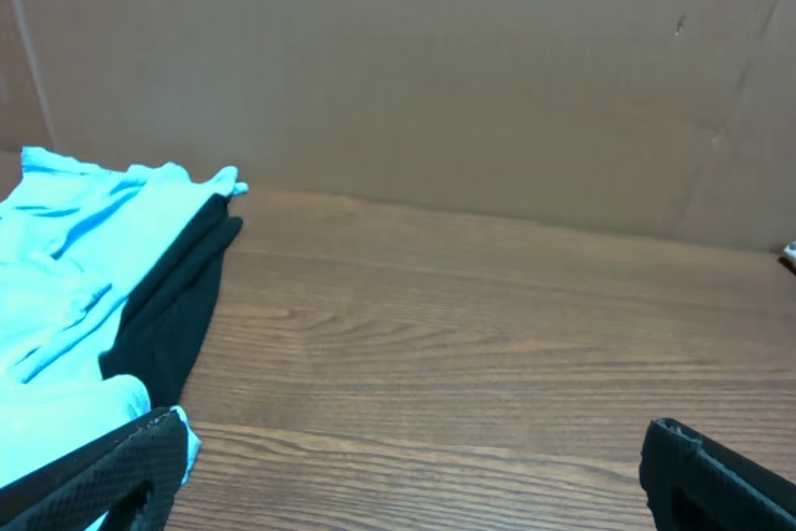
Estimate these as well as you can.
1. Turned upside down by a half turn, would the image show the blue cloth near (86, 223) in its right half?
Yes.
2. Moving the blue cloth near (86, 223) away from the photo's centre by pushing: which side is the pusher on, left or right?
Right.
